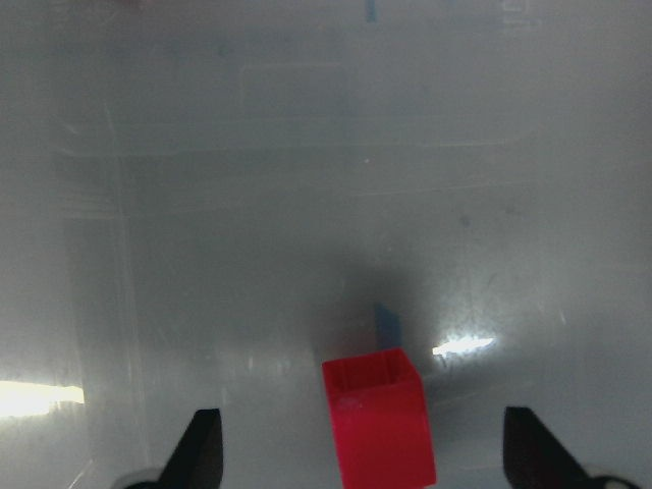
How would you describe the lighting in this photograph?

The lighting is rather dim, with bright reflections on the grey surface.

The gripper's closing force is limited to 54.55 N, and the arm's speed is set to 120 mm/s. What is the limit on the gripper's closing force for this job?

The gripper's closing force is limited to 54.55 N.

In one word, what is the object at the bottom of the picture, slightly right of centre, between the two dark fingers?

Block

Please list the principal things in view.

Red block, dark gripper fingers, grey surface, blue mark

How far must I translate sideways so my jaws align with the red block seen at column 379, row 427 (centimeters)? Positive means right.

0.4

